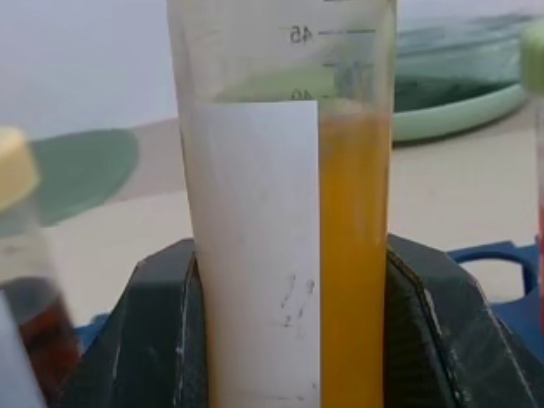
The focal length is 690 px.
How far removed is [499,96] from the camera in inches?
16.59

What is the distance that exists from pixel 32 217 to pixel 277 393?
0.10 m

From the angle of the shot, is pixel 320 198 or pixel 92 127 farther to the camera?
pixel 92 127

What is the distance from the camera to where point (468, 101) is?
41.5 cm

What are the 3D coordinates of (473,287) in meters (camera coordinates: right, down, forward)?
(0.022, 0.009, 0.079)

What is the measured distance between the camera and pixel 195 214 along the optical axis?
8.3cm

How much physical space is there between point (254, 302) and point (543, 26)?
0.10m

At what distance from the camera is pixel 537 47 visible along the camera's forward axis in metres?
0.14

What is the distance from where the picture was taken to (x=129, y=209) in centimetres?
42.1

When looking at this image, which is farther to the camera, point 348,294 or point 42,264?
point 42,264

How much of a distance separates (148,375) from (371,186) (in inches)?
1.27

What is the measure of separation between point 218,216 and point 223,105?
0.01 meters

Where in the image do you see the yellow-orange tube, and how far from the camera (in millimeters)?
(287, 230), 76 millimeters

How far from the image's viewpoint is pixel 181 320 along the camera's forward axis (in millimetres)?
73

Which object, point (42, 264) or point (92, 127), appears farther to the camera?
point (92, 127)

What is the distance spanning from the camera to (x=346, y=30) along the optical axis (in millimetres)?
74

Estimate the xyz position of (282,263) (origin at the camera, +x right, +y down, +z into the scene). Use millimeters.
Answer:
(1, 7, 77)

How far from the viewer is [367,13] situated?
0.07 metres
